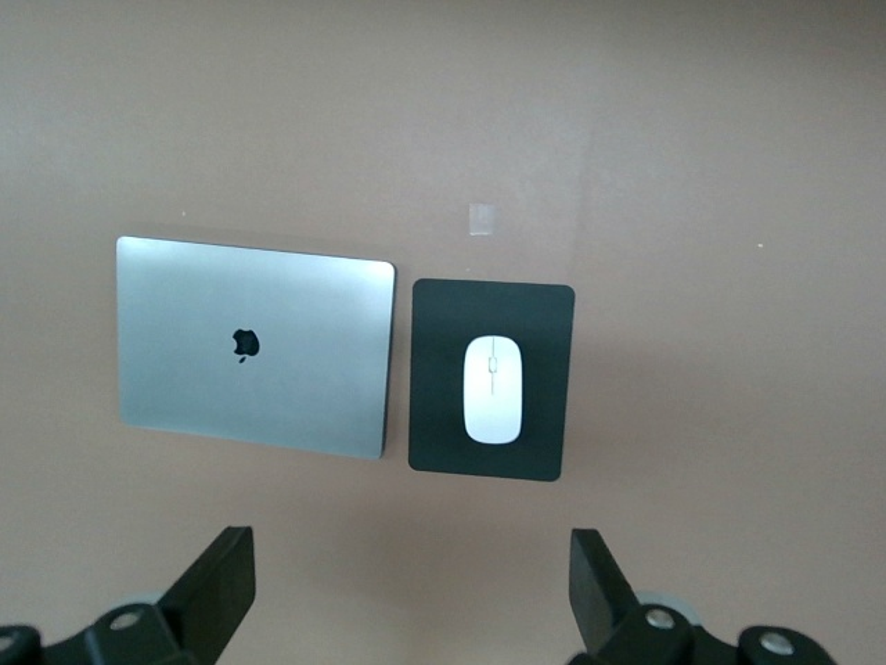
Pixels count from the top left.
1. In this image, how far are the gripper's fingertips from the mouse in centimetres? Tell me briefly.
38.6 cm away.
